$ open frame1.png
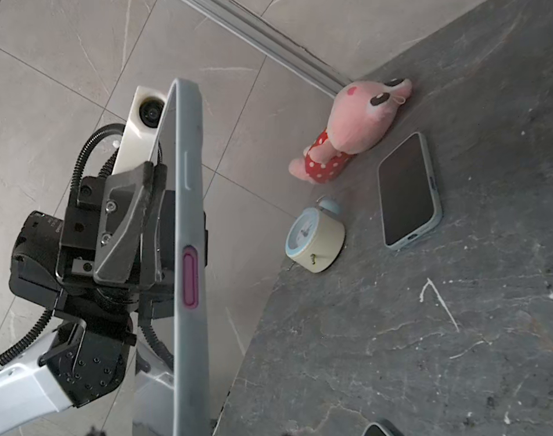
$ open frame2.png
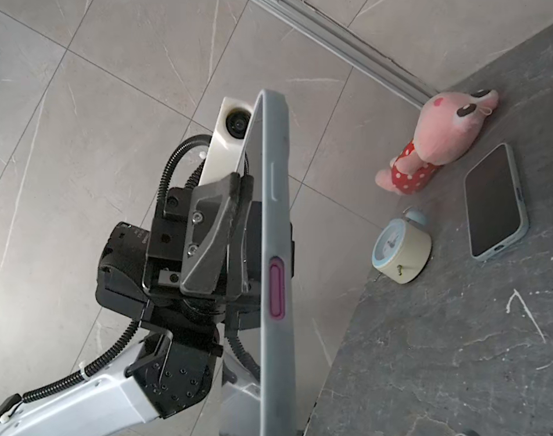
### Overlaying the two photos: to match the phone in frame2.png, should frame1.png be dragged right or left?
Right.

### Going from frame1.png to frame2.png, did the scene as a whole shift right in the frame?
Yes.

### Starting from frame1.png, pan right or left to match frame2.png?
Left.

